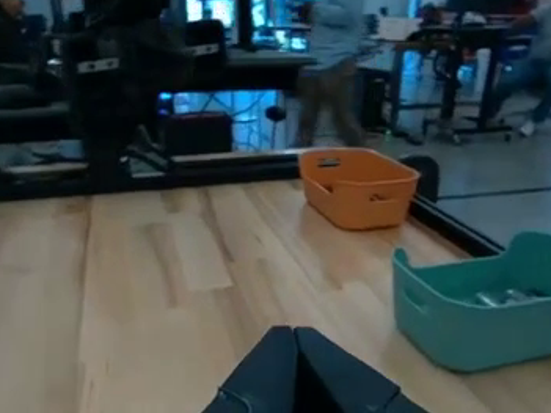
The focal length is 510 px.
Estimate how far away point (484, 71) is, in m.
4.66
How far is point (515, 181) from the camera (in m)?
3.51
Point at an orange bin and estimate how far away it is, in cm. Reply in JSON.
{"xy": [372, 193], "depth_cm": 55.9}
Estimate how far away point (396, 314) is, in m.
0.40
